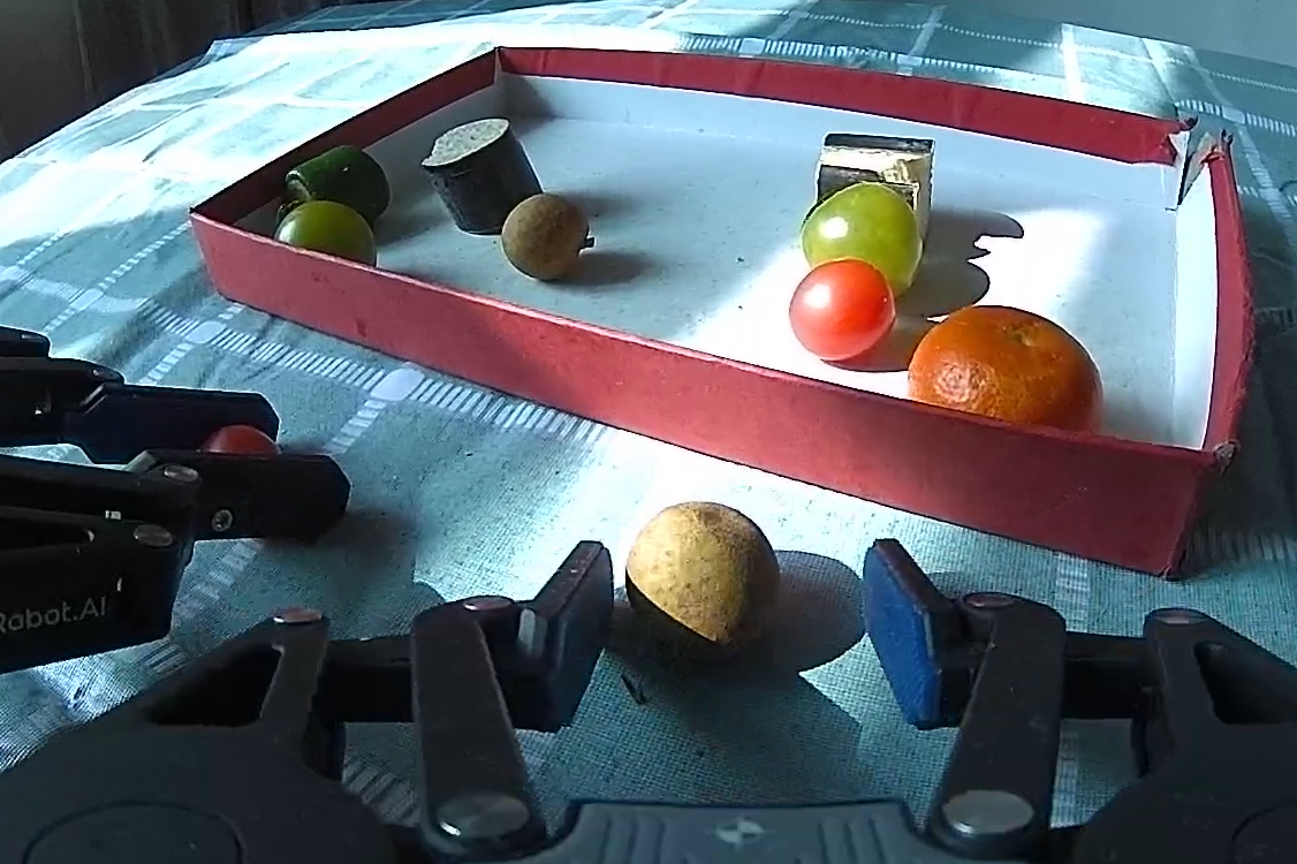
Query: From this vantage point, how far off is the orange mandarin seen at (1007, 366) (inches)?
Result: ~6.9 in.
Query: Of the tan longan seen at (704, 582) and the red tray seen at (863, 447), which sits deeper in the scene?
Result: The red tray.
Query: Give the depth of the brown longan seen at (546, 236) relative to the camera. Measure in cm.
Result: ~25.4 cm.
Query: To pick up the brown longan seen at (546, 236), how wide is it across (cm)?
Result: ~2.6 cm.
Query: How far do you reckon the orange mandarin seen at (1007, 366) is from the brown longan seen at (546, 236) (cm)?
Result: ~14.4 cm.
